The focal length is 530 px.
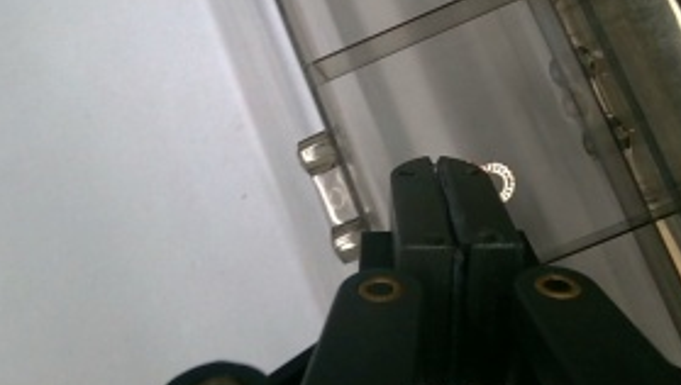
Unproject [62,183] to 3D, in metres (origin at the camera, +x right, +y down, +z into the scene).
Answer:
(-0.099, -0.003, 0.198)

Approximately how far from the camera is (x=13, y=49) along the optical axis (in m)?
0.205

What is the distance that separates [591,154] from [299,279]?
0.109 meters

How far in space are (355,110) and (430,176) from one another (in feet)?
0.296

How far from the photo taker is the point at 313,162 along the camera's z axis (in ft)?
0.463

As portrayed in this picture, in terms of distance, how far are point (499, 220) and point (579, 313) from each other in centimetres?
2.1

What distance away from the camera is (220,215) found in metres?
0.190

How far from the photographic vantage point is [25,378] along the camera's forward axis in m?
0.195

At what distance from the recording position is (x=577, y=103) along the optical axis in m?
0.176

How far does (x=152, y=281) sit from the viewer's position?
0.627 feet

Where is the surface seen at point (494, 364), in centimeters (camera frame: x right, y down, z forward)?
(2.3, 2.6, 7.9)

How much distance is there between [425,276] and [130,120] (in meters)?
0.152

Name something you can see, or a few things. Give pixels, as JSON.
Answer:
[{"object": "tiny pale ring", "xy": [501, 174]}, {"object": "small clear latch", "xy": [330, 193]}]

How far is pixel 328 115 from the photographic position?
18.8 cm

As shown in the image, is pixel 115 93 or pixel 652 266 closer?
pixel 652 266

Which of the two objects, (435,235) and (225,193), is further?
(225,193)

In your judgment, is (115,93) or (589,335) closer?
(589,335)

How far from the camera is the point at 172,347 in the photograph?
0.188m
